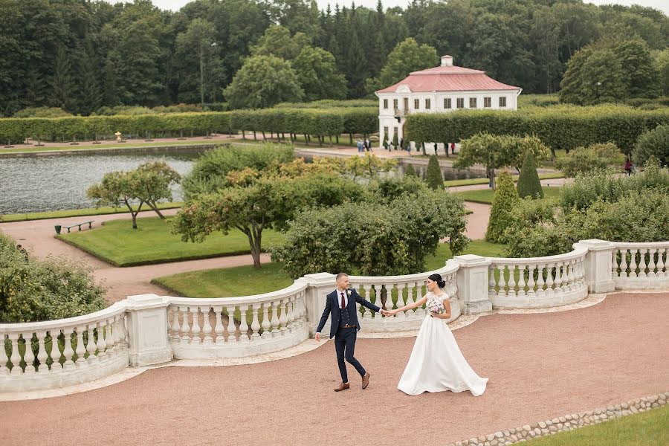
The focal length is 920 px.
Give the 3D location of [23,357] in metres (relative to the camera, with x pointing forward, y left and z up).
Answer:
(14.66, 4.98, -2.16)

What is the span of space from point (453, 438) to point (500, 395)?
1.77 metres

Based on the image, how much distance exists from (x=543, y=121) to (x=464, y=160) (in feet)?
66.0

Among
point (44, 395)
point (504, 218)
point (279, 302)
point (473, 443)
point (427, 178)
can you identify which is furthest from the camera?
point (427, 178)

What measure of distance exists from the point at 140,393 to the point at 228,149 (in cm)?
2729

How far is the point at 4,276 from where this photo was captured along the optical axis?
1444 centimetres

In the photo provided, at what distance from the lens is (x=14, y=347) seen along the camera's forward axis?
13320 mm

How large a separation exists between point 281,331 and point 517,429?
515 centimetres

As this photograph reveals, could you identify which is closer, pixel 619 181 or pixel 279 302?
pixel 279 302

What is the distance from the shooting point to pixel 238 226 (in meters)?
28.6

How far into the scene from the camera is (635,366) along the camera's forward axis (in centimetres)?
1392

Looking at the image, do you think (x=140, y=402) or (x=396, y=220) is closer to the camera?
(x=140, y=402)

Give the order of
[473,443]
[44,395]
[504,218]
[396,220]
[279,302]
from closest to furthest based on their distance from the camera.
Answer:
[473,443] < [44,395] < [279,302] < [396,220] < [504,218]

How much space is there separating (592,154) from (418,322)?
1309 inches

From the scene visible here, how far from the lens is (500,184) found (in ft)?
105

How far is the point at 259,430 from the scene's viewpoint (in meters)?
11.7

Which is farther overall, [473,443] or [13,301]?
[13,301]

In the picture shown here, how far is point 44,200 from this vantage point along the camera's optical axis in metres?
54.4

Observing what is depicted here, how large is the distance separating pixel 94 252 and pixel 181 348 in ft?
62.2

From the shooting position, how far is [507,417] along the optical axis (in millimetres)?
11938

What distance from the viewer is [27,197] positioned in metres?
55.9

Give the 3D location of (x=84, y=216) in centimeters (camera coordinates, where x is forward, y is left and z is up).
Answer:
(4372, 1193, 30)

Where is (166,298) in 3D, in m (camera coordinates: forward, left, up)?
(14.50, 2.66, -1.19)
